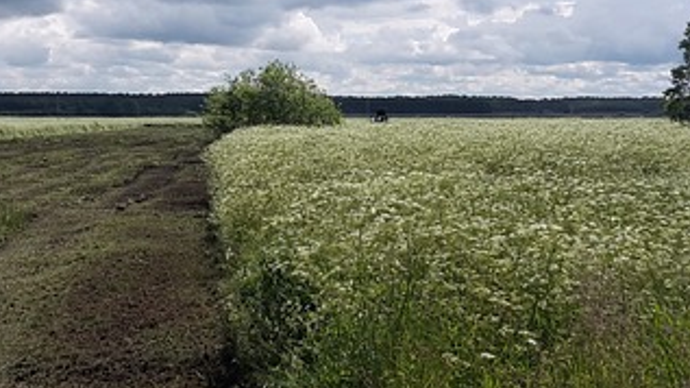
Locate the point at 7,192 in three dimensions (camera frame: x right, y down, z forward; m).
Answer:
(-10.96, -0.02, 32.49)

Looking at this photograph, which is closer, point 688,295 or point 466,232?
point 688,295

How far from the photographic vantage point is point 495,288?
8.51 m

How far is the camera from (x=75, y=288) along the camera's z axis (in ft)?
49.7

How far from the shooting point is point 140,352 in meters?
11.3

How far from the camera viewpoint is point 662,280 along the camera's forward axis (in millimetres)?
8461

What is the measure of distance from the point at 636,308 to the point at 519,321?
862 millimetres

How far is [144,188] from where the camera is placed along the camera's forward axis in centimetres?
3496

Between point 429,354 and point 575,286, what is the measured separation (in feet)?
5.03

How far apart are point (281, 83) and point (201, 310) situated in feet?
201

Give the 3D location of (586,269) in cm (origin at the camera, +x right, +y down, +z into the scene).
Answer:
(193, 60, 843)

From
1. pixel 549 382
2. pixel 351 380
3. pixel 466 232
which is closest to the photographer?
pixel 549 382

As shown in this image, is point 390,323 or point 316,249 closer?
point 390,323

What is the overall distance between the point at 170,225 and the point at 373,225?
13.6m

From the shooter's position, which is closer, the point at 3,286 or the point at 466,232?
the point at 466,232

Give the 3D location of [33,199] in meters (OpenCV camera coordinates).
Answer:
(-9.45, 0.18, 30.44)

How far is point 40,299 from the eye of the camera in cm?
1441

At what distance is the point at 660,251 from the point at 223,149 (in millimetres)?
33543

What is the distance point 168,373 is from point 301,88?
6474cm

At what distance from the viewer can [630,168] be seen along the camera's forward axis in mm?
23156

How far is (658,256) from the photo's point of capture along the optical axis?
8.80 metres

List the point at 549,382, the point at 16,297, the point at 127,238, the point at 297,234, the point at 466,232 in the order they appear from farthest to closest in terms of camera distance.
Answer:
the point at 127,238 → the point at 16,297 → the point at 297,234 → the point at 466,232 → the point at 549,382

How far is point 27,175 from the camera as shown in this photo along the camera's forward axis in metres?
40.3
